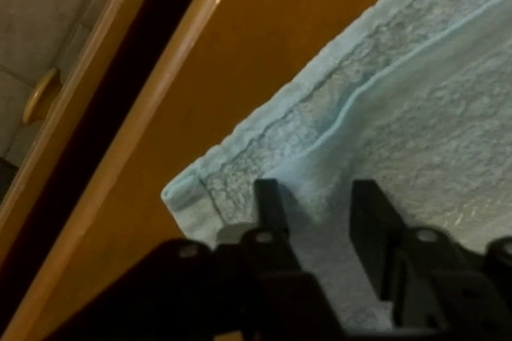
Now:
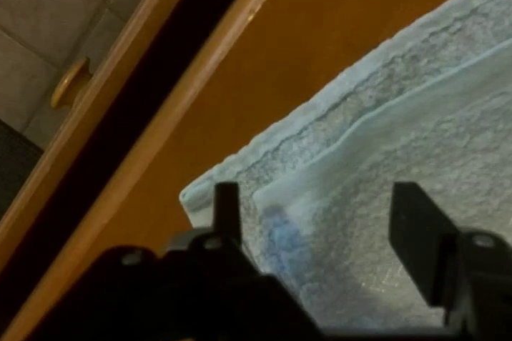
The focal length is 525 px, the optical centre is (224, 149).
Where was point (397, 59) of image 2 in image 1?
[382, 28]
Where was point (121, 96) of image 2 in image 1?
[94, 103]
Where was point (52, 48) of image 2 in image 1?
[28, 69]
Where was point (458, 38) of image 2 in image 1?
[443, 0]
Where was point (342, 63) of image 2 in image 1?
[320, 40]
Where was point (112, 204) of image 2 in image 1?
[88, 213]
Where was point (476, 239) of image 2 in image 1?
on the gripper
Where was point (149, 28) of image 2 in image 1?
[117, 29]
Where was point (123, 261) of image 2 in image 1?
on the gripper
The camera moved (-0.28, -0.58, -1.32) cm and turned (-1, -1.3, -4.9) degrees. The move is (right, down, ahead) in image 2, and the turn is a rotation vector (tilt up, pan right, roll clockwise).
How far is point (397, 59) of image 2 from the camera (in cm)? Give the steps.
Same point in image 1: (382, 28)
Lens distortion: small
Without the rotation = (382, 28) rotated by (1, 1.3, 4.9) degrees = (406, 32)
Shift in y = 32 - 59 = -27 px
Pixels from centre = 32 - 149 = -117 px
Depth = (focal length · move down - pixels from centre · move ahead) / shift = (525 · (-0.58) - (-117) · (-1.32)) / (-27) = (-304.5 - 154.44) / (-27) = -458.94 / (-27) = 17.0 cm
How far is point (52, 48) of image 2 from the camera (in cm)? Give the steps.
Same point in image 1: (28, 69)
Lens distortion: small
Without the rotation = (28, 69) rotated by (1, 1.3, 4.9) degrees = (49, 44)
Shift in y = 44 - 48 = -4 px, too small to triangulate
Depth ≈ 107.1 cm
